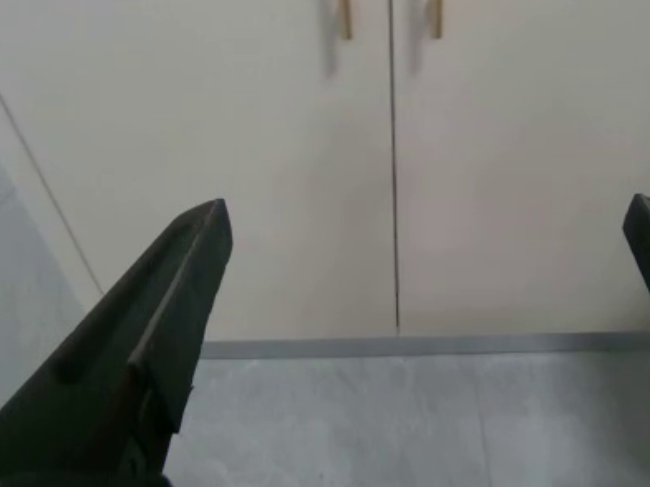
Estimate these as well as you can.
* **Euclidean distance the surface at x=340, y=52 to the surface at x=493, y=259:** 13.0 inches.
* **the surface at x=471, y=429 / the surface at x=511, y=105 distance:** 19.1 inches.
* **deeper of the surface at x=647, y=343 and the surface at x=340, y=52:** The surface at x=647, y=343.
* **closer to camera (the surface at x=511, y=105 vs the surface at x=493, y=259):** The surface at x=511, y=105.
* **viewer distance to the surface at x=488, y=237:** 26.1 inches.
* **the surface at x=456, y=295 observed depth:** 29.0 inches.
